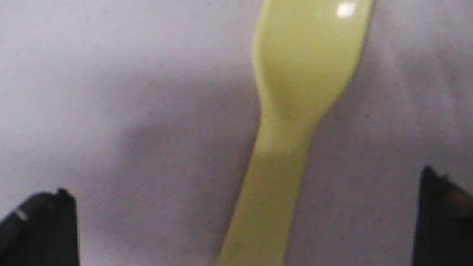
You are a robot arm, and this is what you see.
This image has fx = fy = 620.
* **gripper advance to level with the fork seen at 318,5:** 4.5 centimetres
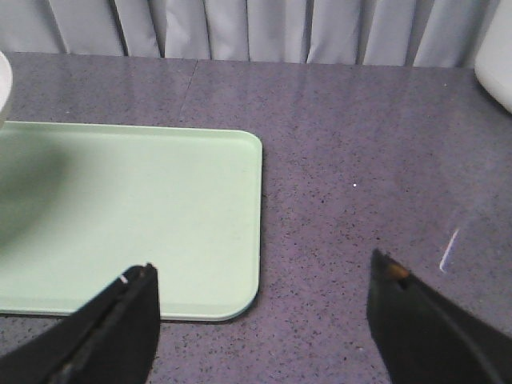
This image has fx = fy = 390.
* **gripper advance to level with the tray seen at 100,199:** 28.5 centimetres
